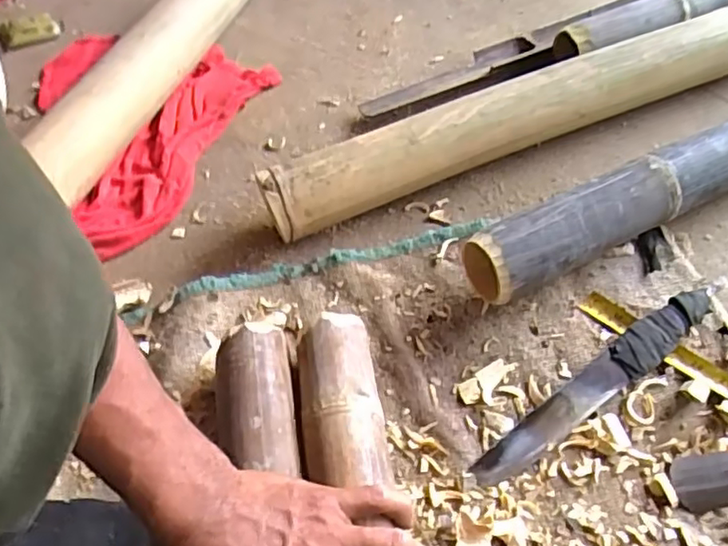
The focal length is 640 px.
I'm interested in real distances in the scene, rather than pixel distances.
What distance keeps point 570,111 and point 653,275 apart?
186 millimetres

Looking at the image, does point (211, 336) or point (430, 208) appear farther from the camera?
point (430, 208)

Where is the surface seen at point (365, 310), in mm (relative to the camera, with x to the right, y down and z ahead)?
(2, 33, 571)

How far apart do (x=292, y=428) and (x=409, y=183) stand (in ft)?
0.857

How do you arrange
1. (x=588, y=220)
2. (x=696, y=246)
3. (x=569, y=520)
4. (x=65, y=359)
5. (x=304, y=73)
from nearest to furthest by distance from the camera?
(x=65, y=359) < (x=569, y=520) < (x=588, y=220) < (x=696, y=246) < (x=304, y=73)

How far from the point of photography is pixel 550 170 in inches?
25.55

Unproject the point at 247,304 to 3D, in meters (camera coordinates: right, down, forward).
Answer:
(-0.104, 0.029, 0.581)

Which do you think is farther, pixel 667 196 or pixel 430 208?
pixel 430 208

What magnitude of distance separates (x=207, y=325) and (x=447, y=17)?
0.505 metres

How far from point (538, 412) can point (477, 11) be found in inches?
21.43

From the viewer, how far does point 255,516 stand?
38.1 cm

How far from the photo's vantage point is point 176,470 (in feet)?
1.168

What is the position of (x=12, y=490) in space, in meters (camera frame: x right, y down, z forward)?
(-0.108, 0.067, 0.205)

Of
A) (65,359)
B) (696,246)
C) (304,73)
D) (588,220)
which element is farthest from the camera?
(304,73)

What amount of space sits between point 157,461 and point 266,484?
0.078 m

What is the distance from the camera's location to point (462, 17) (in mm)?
809

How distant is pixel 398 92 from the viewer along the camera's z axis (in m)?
0.718

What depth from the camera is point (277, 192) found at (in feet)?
1.885

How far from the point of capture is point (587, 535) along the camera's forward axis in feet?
1.467

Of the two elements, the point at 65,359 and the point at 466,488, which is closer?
the point at 65,359

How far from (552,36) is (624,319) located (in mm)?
356

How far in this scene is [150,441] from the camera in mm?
347

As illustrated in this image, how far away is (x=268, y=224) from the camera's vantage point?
2.099ft
